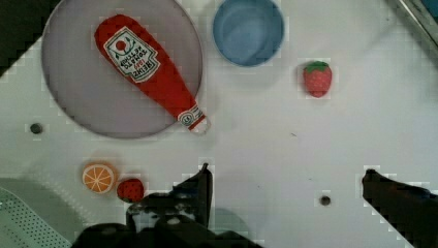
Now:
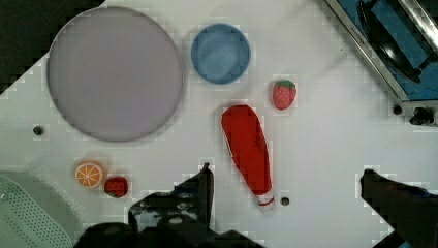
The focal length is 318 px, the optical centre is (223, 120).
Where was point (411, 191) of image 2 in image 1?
on the gripper
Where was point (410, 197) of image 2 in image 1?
on the gripper
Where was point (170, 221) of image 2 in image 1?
on the gripper
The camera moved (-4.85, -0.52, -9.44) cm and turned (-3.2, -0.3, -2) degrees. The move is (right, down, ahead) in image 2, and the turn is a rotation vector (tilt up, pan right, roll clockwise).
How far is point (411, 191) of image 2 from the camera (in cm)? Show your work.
In image 1: it moves with the camera, so can't triangulate
Depth ≈ 13.3 cm
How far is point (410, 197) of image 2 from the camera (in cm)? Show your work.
In image 1: it moves with the camera, so can't triangulate
Depth ≈ 12.9 cm
